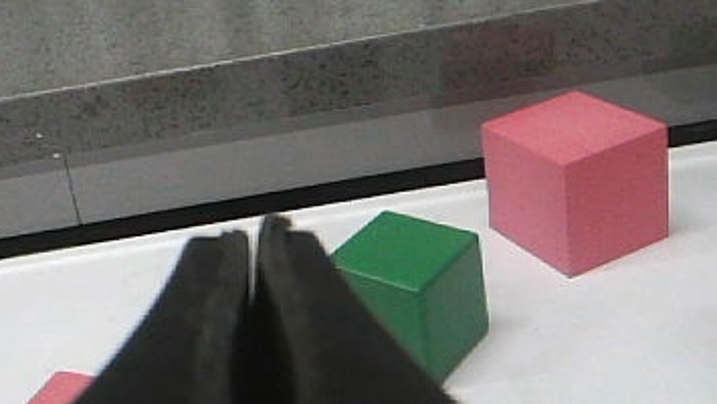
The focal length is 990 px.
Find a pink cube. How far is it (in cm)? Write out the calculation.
Location: (578, 182)
Endpoints: (490, 189), (667, 175)
Size in the image = sqrt((667 - 490)**2 + (189 - 175)**2) = 178 px
Real size ~ 8.2 cm
Distance = focal length * real size / size in the image = 990 * 8.2 / 178 = 45.6 cm
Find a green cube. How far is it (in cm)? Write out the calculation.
Location: (413, 269)
Endpoints: (374, 220), (481, 336)
Size in the image = sqrt((481 - 374)**2 + (336 - 220)**2) = 158 px
Real size ~ 6.7 cm
Distance = focal length * real size / size in the image = 990 * 6.7 / 158 = 42.0 cm
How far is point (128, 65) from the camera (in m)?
0.56
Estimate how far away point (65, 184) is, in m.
0.57
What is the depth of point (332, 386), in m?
0.08
